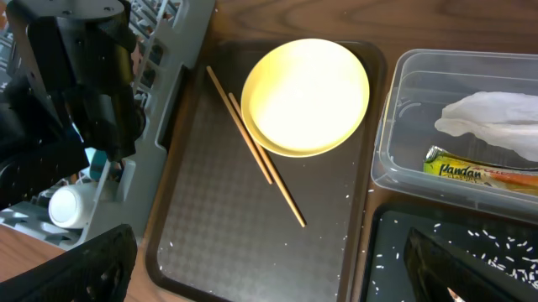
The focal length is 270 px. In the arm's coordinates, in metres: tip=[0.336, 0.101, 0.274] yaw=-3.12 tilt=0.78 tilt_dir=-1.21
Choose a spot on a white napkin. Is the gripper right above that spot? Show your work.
White napkin: at (496, 116)
Spot straight below the gripper: (334, 237)
Error right in the image ≈ 0.185 m
Error up in the image ≈ 0.129 m
Image right, in the arm's axes = (cos(yaw), sin(yaw)) = (cos(-3.12), sin(-3.12)) = (-1.000, -0.022)
Image up, in the arm's axes = (-sin(yaw), cos(yaw)) = (0.022, -1.000)
Move = error right × image right + error up × image up = 0.185 × (-1.000, -0.022) + 0.129 × (0.022, -1.000) = (-0.182, -0.133) m
Target = tip + move = (0.336, 0.101) + (-0.182, -0.133) = (0.154, -0.032) m
Length of the move = √((-0.182)² + (-0.133)²) = 0.225 m
Lined up (within 0.02 m)? 0.225 ≥ 0.02, so no
